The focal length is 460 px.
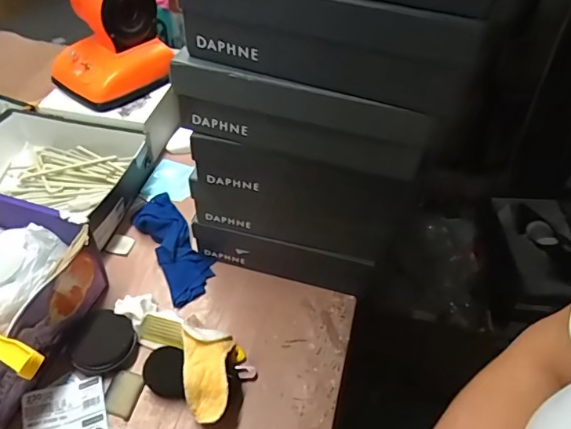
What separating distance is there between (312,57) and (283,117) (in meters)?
0.07

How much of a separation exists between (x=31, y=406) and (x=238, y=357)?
276mm

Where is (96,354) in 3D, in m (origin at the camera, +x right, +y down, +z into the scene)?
(-0.268, 0.199, 0.645)

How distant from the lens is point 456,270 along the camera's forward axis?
3.980 feet

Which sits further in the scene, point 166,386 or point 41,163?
point 41,163

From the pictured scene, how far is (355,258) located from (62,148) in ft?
2.09

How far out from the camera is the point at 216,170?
0.61 metres

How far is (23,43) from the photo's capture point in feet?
3.95

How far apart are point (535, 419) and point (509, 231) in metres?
0.92

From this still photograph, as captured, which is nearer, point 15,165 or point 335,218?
point 335,218

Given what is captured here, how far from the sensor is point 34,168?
0.88 meters

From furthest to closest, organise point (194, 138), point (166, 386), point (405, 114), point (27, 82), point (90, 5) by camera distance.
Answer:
point (27, 82), point (90, 5), point (166, 386), point (194, 138), point (405, 114)

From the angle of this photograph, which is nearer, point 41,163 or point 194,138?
point 194,138

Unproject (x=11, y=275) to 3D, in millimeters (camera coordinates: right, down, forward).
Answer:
(-378, 84, 624)

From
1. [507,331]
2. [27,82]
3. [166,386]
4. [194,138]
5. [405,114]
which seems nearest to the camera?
[405,114]

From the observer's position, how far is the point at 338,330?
0.71m

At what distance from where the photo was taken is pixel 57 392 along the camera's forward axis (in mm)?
612

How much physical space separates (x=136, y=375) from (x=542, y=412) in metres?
0.52

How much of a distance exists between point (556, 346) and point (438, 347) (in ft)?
2.59

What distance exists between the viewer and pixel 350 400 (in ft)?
4.93

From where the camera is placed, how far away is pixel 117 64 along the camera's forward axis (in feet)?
2.89

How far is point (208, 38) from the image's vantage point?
48.7cm

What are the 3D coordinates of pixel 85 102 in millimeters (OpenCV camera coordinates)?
(-383, -214, 870)
